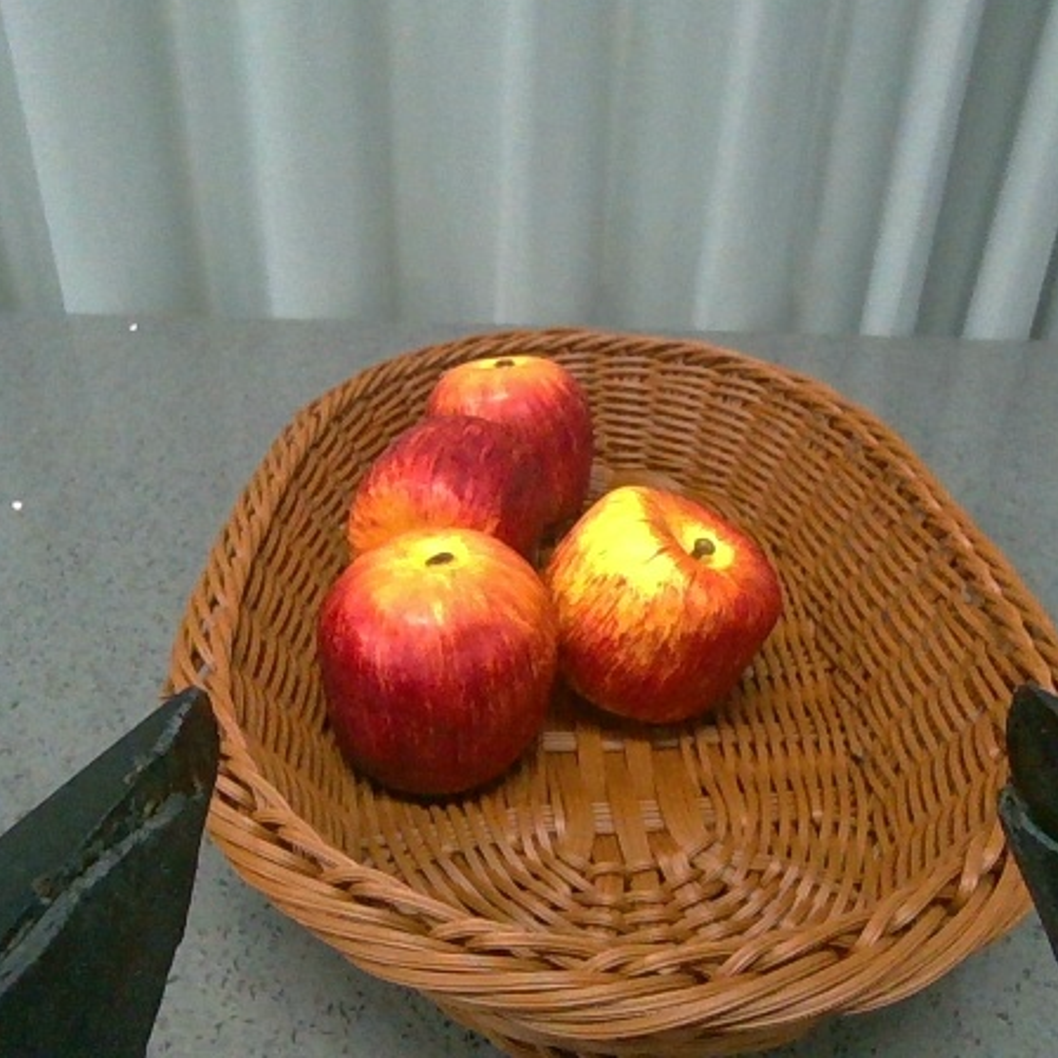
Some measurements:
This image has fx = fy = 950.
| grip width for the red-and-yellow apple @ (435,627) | 6.2 cm |
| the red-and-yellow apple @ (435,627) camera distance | 23.8 cm |
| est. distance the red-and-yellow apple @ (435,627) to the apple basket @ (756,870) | 10.5 cm |
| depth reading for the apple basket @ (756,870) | 24.4 cm |
